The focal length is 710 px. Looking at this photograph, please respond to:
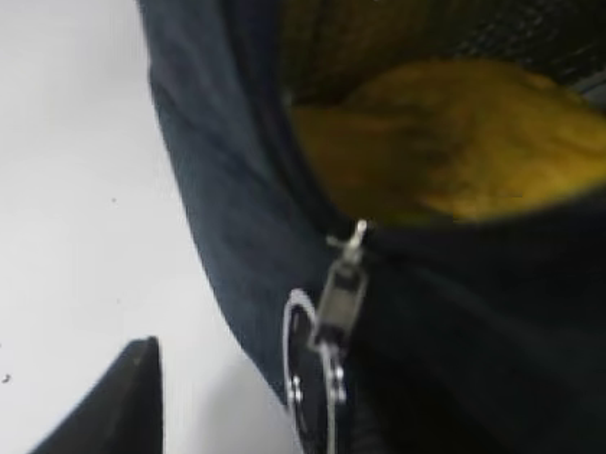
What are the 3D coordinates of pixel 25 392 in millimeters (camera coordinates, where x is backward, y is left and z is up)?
(-173, 70, -42)

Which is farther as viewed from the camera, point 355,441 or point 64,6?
point 64,6

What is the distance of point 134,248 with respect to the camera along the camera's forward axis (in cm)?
19.8

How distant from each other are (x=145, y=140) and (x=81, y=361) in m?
0.08

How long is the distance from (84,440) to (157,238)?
0.12 metres

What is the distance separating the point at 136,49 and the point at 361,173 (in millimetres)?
142

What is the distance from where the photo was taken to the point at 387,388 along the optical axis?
3.86 inches

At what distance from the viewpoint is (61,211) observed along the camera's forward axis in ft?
0.68

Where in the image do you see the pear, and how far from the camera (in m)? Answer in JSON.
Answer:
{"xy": [475, 140], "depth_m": 0.139}

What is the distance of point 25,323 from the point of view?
0.604ft

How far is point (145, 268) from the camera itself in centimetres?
19.4

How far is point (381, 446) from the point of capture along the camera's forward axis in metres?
0.09

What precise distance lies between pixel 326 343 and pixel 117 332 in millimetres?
95

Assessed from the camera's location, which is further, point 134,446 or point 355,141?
point 355,141

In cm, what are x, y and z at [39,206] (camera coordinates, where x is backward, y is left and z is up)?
(-20.7, 7.9, 0.6)

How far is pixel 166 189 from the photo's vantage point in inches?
8.28

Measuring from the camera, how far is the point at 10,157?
8.60 inches

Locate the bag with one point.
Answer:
(505,382)

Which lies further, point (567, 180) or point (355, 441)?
point (567, 180)
